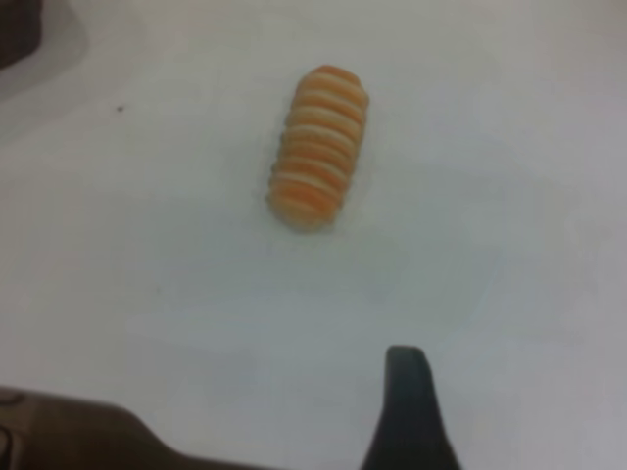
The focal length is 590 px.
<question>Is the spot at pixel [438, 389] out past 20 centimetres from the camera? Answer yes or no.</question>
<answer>Yes</answer>
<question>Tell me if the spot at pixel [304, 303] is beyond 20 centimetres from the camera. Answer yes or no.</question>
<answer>Yes</answer>
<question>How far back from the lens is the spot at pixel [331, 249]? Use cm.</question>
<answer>About 46.8 centimetres</answer>
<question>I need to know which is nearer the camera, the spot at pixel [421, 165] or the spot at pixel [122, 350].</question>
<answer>The spot at pixel [122, 350]</answer>
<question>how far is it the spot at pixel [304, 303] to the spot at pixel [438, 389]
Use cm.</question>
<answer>About 11.4 centimetres</answer>
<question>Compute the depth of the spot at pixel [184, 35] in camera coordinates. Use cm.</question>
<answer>About 56.2 centimetres</answer>
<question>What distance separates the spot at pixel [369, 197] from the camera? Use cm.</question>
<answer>About 49.0 centimetres</answer>
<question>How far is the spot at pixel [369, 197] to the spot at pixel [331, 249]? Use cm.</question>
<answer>About 5.8 centimetres</answer>
